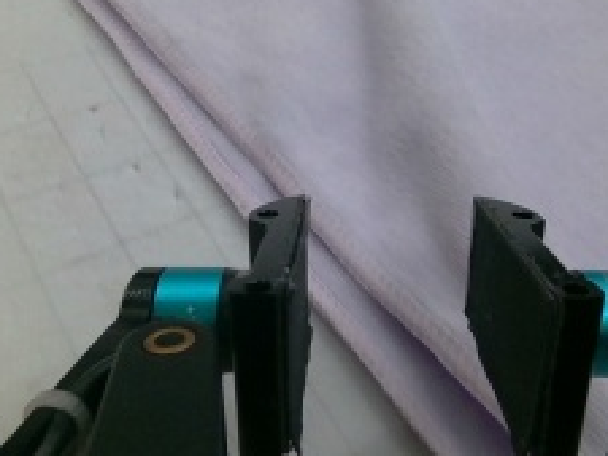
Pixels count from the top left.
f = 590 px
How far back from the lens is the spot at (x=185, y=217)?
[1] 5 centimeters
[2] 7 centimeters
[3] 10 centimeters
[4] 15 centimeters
4
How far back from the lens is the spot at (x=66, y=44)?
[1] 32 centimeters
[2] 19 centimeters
2
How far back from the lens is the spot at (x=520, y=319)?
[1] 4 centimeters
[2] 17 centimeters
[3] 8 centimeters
3
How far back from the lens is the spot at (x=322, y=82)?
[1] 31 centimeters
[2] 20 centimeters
2
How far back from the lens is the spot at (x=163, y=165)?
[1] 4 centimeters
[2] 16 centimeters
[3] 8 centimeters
2
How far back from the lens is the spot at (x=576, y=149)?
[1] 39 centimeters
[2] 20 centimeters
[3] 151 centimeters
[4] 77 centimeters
2
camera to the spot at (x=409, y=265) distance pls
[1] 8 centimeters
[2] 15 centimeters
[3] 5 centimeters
2
